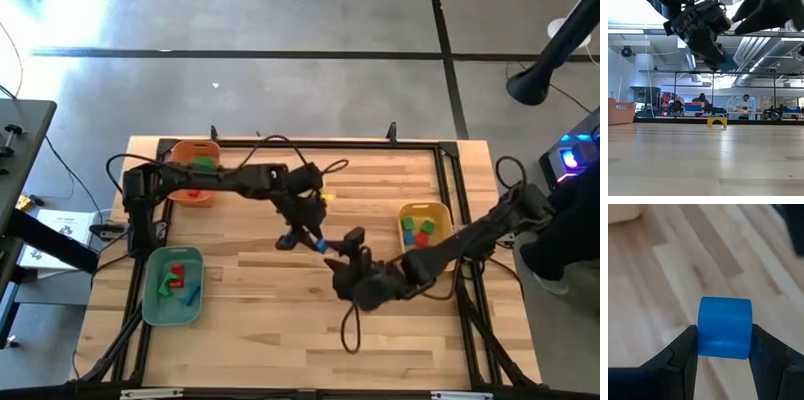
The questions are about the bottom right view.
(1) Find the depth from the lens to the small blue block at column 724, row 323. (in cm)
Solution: 9.4 cm
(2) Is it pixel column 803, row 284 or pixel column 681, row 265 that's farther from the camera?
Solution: pixel column 803, row 284
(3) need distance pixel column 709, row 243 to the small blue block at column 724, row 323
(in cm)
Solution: 25.9 cm
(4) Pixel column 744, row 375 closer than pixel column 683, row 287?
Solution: yep
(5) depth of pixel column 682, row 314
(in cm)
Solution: 25.4 cm
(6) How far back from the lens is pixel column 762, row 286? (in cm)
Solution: 31.1 cm
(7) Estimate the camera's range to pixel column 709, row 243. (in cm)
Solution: 32.4 cm
